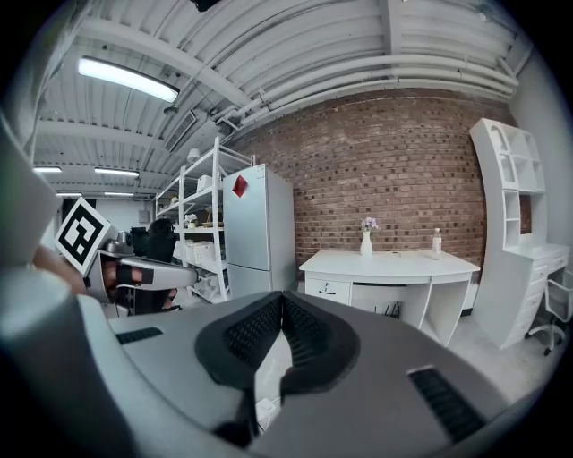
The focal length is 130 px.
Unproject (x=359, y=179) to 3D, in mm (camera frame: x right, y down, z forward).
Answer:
(744, -457, 1201)

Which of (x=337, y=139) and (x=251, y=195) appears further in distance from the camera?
(x=337, y=139)

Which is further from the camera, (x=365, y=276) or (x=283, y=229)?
(x=283, y=229)

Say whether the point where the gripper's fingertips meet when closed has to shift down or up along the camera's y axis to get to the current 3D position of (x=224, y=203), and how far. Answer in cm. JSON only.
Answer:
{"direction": "up", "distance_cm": 26.5}

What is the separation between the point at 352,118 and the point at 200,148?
2.545 m

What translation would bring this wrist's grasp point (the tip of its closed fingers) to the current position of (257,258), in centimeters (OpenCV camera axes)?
(-20.6, 20.8, 95.7)

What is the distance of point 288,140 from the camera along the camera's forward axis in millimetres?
1559

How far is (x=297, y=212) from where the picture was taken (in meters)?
1.539

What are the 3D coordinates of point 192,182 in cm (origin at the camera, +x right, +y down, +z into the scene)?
(-157.7, -74.2, 204.7)

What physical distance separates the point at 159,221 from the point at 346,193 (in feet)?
5.929

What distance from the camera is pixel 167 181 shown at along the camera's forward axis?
12.337 feet

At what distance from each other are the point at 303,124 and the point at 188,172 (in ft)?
5.518

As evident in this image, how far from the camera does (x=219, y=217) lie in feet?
4.775

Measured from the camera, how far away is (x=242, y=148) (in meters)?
1.952

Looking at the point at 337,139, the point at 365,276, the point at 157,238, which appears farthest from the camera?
the point at 337,139

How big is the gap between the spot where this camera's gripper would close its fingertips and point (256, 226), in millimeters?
972

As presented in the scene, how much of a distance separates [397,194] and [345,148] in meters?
0.706

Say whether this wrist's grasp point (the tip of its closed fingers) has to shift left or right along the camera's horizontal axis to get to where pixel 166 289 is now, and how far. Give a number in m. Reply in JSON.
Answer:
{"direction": "left", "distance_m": 0.144}

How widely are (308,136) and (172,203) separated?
2.445 metres

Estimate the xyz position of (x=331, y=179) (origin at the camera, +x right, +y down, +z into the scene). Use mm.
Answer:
(499, -485, 1337)

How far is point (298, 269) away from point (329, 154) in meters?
1.348

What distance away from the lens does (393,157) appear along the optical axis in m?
1.019

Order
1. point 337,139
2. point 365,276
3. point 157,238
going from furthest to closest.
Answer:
1. point 337,139
2. point 157,238
3. point 365,276

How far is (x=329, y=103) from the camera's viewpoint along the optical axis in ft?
4.192

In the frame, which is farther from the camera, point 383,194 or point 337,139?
point 337,139

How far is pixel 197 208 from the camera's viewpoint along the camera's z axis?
2.049 meters

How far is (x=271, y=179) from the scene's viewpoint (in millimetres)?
1096
